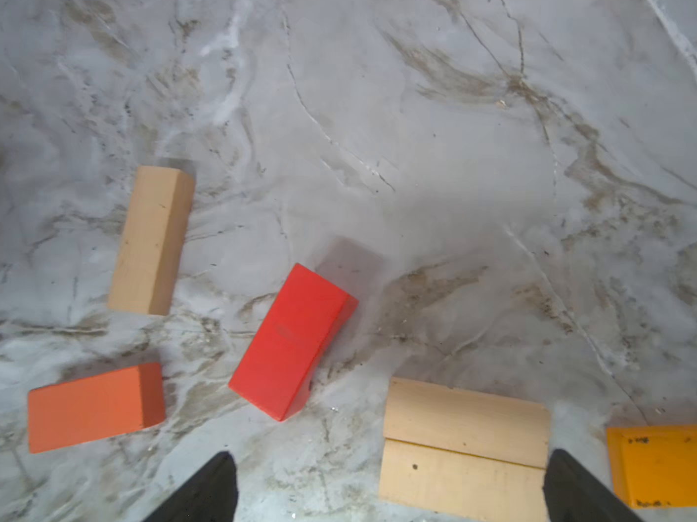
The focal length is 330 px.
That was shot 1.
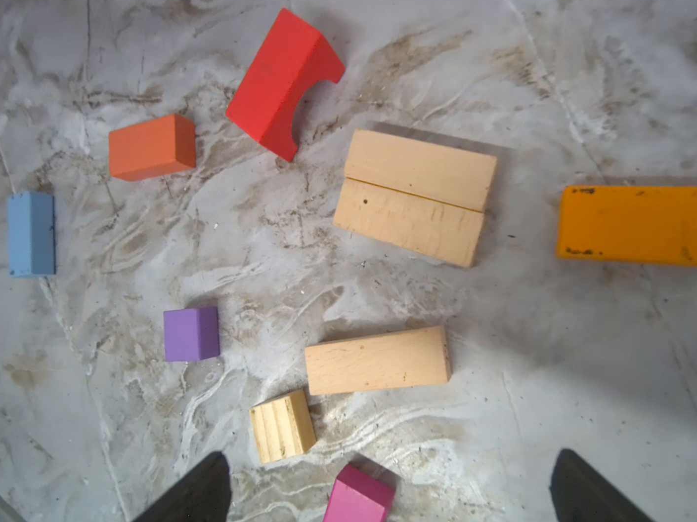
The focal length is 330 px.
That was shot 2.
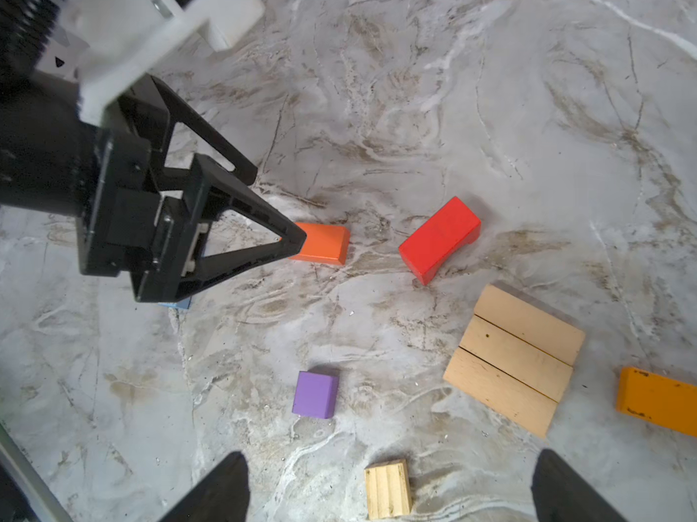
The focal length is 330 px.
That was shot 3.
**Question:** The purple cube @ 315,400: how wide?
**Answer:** 32 mm

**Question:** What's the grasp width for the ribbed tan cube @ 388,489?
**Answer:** 31 mm

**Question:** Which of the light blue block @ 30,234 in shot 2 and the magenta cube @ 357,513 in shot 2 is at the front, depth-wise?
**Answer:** the magenta cube

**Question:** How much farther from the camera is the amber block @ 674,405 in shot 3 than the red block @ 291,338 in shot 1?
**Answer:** 62 mm

